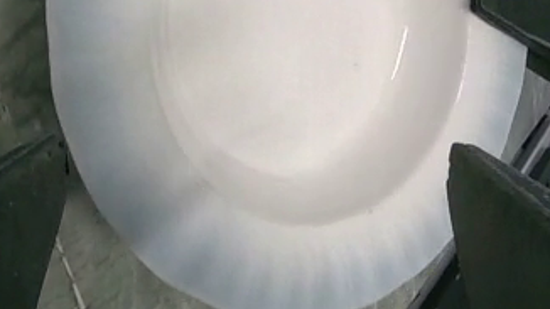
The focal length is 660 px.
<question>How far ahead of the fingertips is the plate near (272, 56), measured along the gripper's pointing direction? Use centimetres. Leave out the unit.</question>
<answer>8.4</answer>
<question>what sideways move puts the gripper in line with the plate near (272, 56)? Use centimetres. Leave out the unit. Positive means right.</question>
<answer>0.1</answer>
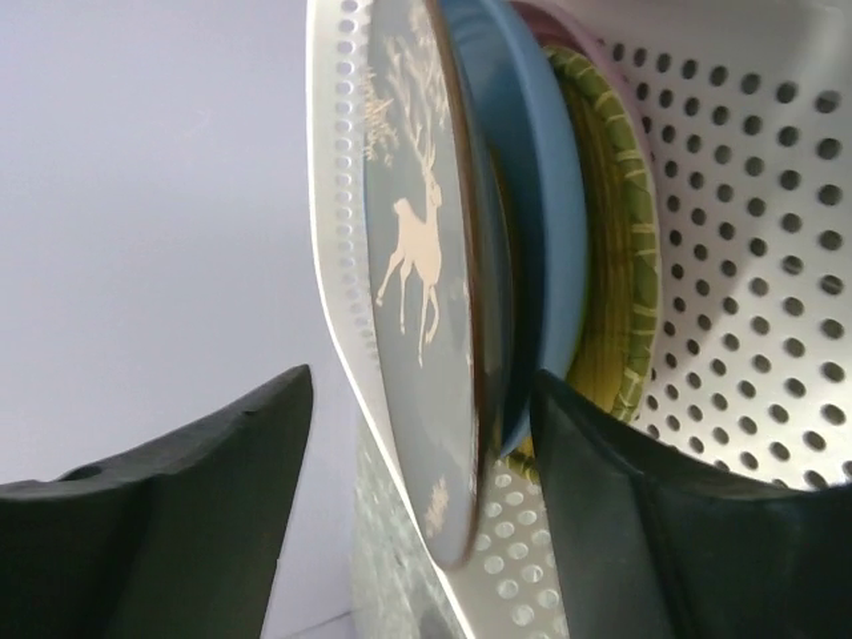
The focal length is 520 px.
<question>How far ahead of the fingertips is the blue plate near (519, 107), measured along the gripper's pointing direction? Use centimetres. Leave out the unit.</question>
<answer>5.6</answer>
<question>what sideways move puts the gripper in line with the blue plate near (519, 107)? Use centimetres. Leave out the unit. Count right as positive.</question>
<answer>2.8</answer>
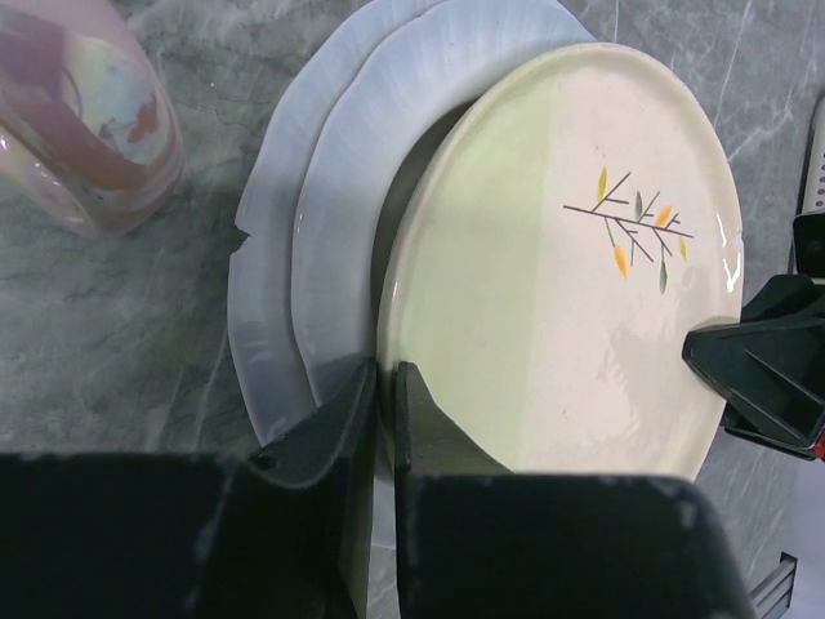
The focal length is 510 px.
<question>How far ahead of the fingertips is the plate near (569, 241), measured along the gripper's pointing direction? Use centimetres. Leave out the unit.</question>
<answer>6.2</answer>
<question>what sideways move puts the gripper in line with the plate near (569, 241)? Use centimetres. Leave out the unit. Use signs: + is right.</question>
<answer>6.5</answer>
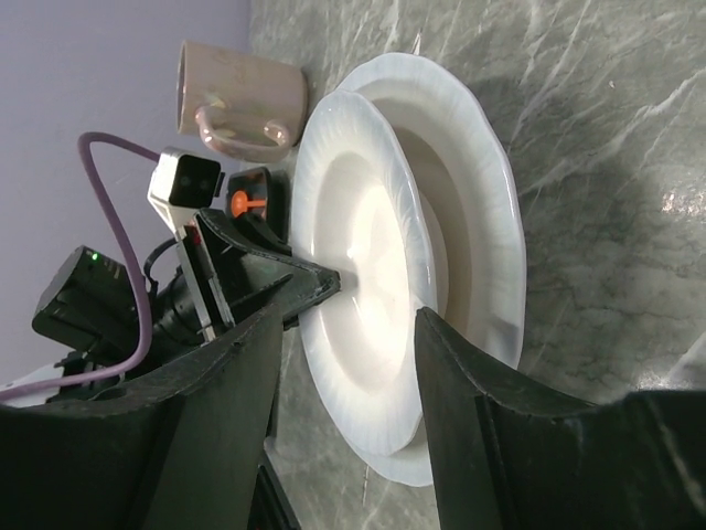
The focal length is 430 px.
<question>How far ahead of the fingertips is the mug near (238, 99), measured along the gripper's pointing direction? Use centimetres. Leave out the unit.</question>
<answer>28.8</answer>
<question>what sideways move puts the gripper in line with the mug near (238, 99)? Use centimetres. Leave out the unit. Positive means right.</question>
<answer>-11.0</answer>
